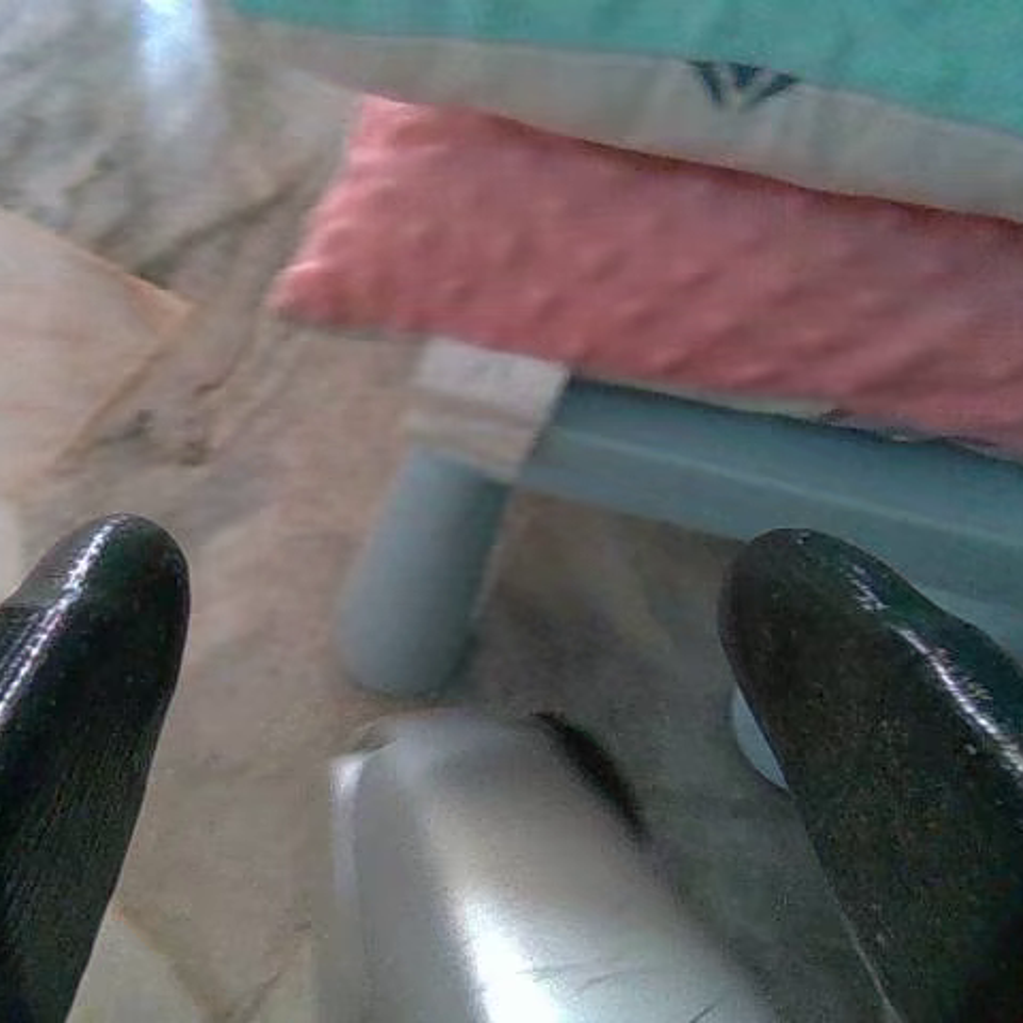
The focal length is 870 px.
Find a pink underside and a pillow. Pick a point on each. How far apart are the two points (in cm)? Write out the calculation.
Pink underside: at (493, 233), depth ≈ 27.3 cm
Pillow: at (934, 105), depth ≈ 21.8 cm
Offset across the image ≈ 10.7 cm
Depth offset = 27.3 − 21.8 = 5.5 cm
Total distance = √(offset across the image² + depth offset²) = √(10.7² + 5.5²) = 12.0 cm
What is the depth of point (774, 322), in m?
0.269
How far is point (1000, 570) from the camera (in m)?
0.321
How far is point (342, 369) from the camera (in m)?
0.706
